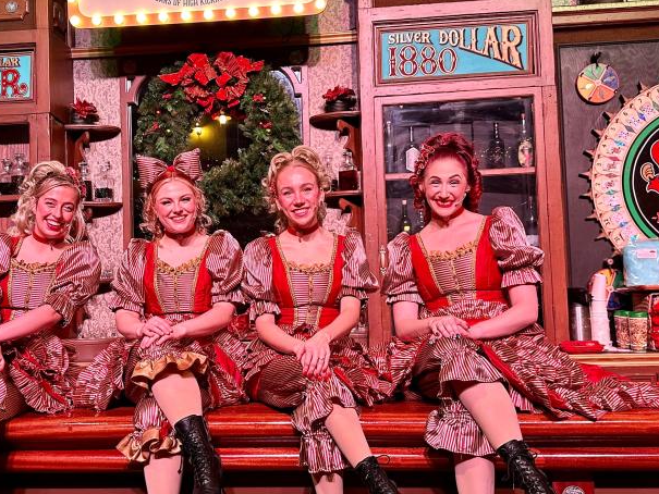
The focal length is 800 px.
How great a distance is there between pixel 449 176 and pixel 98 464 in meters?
1.42

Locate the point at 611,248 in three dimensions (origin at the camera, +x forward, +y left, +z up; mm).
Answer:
(4640, -1576, -9)

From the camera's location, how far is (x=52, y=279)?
2707 mm

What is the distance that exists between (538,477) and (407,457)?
1.16ft

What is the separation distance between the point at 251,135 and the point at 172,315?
1946 mm

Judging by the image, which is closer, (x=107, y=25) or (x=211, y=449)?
(x=211, y=449)

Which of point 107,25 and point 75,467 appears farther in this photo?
point 107,25

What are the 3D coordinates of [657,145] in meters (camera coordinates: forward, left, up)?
(4.64, -1.82, 0.57)

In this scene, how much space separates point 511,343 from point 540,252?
301 millimetres

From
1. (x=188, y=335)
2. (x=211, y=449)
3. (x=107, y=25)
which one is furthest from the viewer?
(x=107, y=25)

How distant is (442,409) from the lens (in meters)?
2.27

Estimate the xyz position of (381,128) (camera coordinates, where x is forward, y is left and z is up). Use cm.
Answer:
(418, -27, 61)

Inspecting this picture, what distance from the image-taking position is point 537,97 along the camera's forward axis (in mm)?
4153

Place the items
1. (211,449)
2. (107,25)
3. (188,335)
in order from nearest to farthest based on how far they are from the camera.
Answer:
(211,449), (188,335), (107,25)

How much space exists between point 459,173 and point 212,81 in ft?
7.38

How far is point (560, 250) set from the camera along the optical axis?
4.11m

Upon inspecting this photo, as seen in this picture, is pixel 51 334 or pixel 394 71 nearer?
pixel 51 334

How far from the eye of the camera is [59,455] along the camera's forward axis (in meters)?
2.28

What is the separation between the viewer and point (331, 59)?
4.75 meters

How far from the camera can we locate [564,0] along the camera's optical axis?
4817 millimetres

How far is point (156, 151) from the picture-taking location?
4.43 metres

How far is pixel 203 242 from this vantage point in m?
2.81

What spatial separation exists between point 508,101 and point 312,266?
1955 mm
